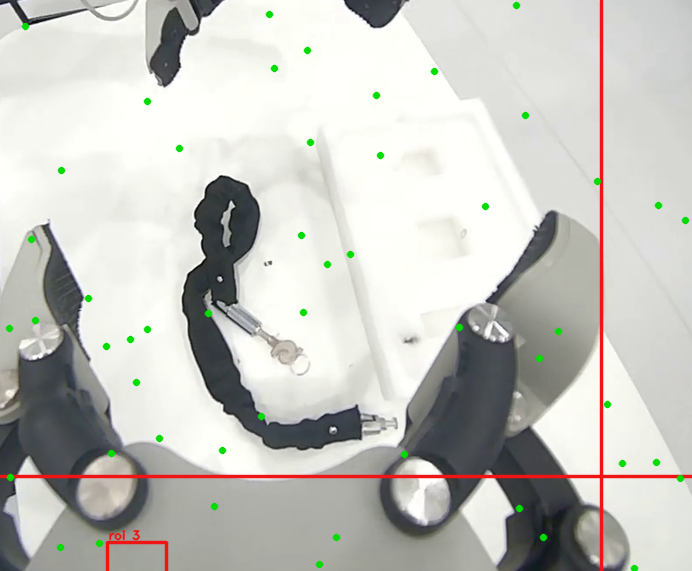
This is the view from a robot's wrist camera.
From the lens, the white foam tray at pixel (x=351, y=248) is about 0.443 m away.
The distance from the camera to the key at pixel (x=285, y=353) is 0.440 m.
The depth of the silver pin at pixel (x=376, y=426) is 0.436 m.
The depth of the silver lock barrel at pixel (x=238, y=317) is 0.437 m.
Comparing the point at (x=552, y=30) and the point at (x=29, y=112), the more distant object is the point at (x=552, y=30).
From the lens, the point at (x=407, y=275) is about 0.447 m away.
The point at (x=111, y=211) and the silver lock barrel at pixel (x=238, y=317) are 0.198 m apart.
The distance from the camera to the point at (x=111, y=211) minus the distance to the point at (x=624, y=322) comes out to -0.731 m.
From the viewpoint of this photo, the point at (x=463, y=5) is 1.380 m away.
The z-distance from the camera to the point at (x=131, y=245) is 0.440 m.
